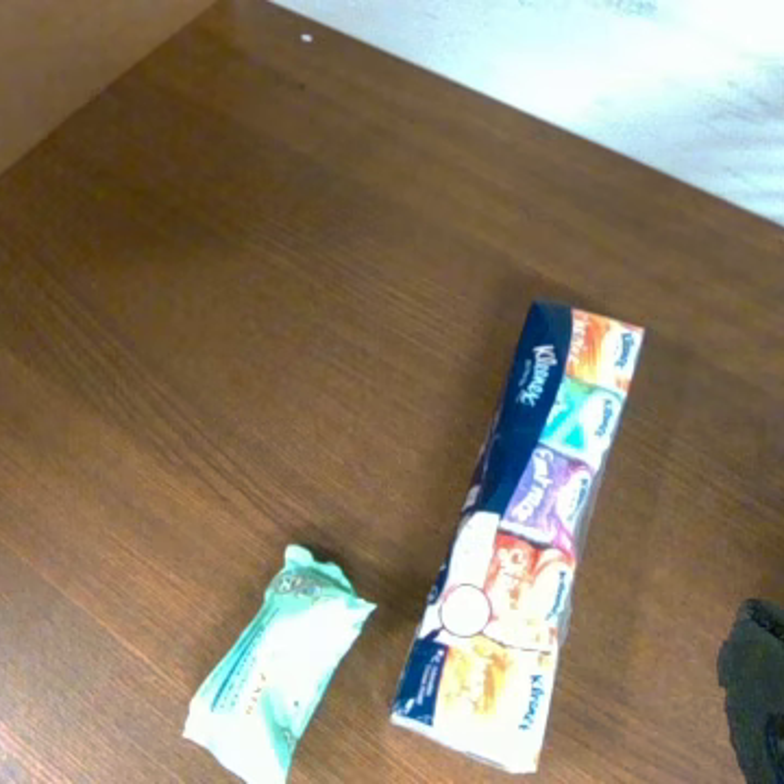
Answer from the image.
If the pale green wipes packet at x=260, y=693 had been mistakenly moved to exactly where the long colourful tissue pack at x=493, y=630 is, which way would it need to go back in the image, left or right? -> left
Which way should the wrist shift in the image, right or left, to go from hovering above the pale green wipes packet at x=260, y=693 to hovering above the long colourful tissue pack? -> right
